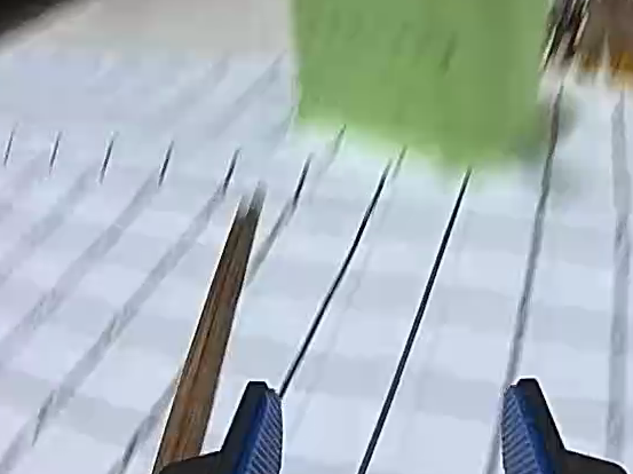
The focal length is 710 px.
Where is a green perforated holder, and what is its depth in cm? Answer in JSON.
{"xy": [420, 31], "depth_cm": 33.6}
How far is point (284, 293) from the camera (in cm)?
28.9
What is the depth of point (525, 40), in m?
0.346
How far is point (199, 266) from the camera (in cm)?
30.4
